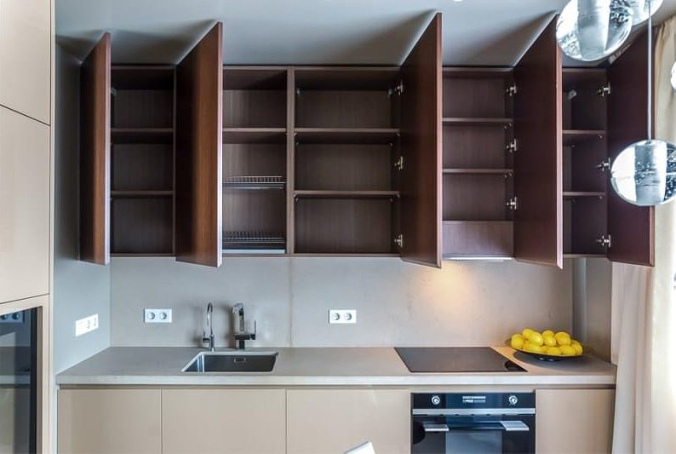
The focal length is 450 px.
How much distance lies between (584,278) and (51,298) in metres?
2.54

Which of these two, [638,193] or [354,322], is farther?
[354,322]

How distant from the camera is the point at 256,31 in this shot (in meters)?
1.98

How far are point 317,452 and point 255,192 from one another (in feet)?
4.44

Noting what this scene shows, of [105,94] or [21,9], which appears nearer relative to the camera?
[21,9]

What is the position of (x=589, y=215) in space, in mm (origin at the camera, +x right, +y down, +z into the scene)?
(1266, -56, 2244)

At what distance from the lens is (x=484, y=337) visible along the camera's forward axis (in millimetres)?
2561

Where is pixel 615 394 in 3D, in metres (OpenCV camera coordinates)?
(1.25, 0.75, 2.00)

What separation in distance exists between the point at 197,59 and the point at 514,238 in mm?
1735

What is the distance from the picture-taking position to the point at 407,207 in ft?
7.06

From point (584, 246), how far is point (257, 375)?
1748 millimetres

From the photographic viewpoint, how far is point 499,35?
6.58 ft

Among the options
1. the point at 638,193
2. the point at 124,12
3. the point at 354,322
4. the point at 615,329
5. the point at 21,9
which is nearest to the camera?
the point at 638,193

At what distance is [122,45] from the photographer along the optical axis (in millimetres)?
2090

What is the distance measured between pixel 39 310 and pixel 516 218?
6.62 feet

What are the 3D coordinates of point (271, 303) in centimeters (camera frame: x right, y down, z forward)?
(-38, 44, 255)

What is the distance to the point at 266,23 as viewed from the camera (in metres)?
1.91

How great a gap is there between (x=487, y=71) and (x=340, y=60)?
76cm

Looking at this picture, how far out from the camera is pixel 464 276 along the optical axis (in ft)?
8.41

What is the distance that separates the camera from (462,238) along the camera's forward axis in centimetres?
230

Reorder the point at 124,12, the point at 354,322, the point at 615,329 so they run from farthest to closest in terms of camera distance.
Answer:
the point at 354,322 → the point at 615,329 → the point at 124,12

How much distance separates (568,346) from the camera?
2.24 m
